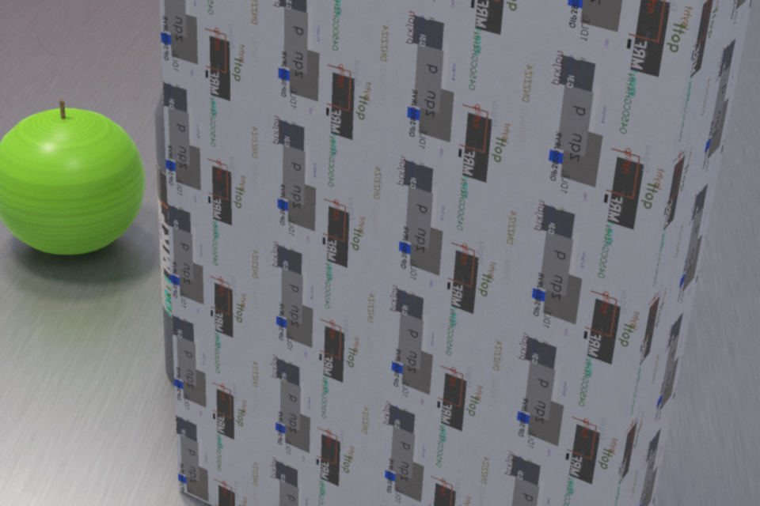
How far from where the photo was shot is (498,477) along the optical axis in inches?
19.67

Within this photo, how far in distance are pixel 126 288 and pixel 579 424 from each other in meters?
0.34

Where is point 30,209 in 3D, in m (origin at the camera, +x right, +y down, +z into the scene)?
(-0.181, -0.023, 0.721)

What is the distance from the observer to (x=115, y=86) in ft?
3.12

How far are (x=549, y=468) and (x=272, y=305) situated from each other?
12.0 centimetres

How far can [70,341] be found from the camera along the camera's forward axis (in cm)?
69.5

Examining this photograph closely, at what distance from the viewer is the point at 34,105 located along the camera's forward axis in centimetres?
92.1

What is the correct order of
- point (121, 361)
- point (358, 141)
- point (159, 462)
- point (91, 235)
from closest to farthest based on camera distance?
point (358, 141) → point (159, 462) → point (121, 361) → point (91, 235)

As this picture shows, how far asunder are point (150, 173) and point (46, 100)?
0.419 ft

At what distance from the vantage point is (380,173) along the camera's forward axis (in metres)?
0.47

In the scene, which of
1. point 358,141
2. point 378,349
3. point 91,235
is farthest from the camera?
point 91,235

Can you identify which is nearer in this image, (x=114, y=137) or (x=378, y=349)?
(x=378, y=349)

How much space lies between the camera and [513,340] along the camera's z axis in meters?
0.47

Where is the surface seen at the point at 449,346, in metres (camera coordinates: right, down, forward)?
(0.024, 0.033, 0.485)

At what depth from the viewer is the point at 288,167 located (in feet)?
1.60

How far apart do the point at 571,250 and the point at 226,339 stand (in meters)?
0.16

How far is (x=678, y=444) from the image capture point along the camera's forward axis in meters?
0.65

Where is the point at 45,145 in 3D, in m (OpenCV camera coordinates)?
(-0.174, -0.056, 0.721)

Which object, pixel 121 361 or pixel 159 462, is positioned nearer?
pixel 159 462

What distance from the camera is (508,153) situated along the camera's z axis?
437mm

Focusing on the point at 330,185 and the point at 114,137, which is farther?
the point at 114,137

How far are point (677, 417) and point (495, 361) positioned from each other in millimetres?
218

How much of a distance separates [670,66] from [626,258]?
0.07 m
